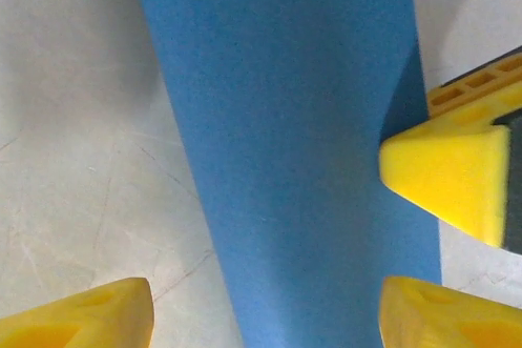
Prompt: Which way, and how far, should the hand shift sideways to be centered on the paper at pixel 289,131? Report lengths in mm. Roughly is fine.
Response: right: 6 mm

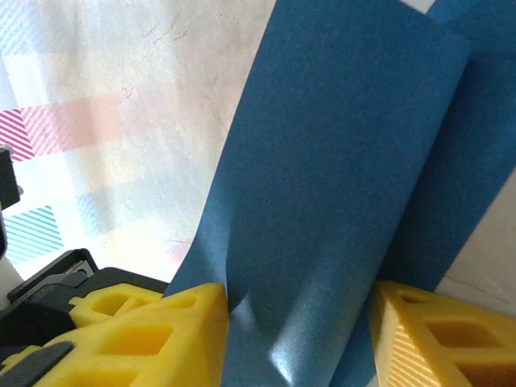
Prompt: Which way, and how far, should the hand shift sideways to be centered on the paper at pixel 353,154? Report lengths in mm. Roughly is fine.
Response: right: 11 mm

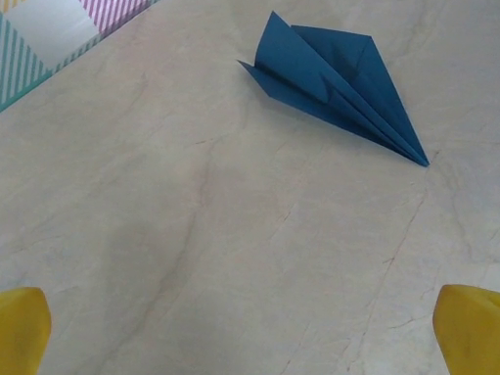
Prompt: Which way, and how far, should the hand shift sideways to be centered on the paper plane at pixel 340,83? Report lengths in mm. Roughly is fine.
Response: right: 88 mm

